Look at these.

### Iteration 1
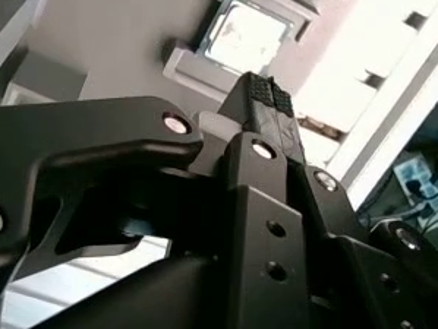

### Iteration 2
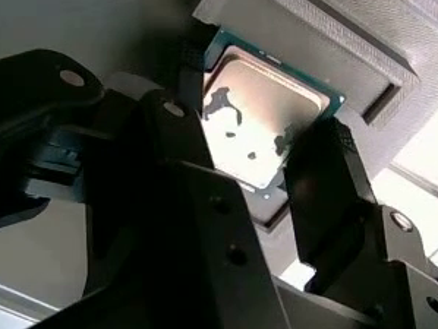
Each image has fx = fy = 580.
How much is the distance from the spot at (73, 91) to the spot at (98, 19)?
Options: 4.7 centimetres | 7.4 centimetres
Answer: 4.7 centimetres
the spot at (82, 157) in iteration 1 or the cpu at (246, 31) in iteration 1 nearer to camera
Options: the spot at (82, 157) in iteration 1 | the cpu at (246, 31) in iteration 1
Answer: the spot at (82, 157) in iteration 1
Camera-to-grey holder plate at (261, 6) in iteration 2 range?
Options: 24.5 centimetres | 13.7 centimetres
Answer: 13.7 centimetres
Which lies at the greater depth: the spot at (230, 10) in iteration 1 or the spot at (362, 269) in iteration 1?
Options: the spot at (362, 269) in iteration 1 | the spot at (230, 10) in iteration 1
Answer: the spot at (230, 10) in iteration 1
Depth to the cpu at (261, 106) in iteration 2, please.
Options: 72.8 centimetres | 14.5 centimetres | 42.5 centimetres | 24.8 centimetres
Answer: 14.5 centimetres
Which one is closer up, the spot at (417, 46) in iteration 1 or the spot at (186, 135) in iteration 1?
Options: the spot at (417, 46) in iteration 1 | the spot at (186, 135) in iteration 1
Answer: the spot at (186, 135) in iteration 1
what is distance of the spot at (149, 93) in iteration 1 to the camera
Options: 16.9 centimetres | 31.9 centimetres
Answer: 31.9 centimetres
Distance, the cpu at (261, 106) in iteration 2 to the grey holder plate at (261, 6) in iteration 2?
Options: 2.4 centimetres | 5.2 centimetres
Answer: 2.4 centimetres
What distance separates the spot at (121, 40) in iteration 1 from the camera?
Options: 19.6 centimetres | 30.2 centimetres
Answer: 30.2 centimetres
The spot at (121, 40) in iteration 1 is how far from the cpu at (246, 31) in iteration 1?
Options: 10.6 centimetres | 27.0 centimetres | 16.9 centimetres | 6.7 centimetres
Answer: 6.7 centimetres
